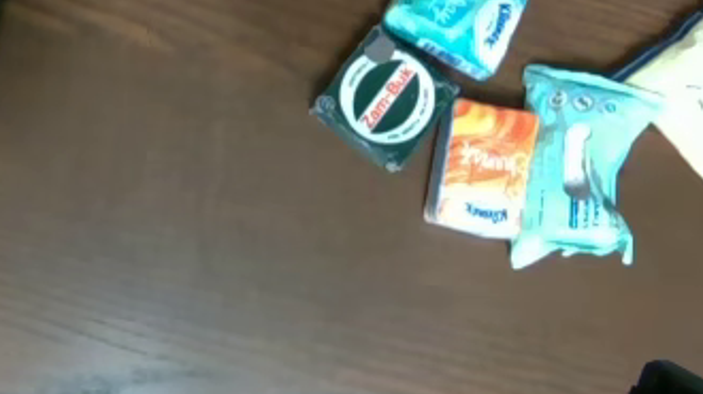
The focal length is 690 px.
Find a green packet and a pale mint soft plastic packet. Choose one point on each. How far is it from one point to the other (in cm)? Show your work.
Green packet: at (384, 103), depth ≈ 40.3 cm
Pale mint soft plastic packet: at (593, 111), depth ≈ 40.1 cm
Difference across the image ≈ 12.1 cm
Depth difference = 40.3 - 40.1 = 0.2 cm
Straight-line distance = √(difference across the image² + depth difference²) = √(12.1² + 0.2²) = 12.1 cm
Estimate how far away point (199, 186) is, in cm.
41.6
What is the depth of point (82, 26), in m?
0.418
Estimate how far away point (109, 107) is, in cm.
41.5
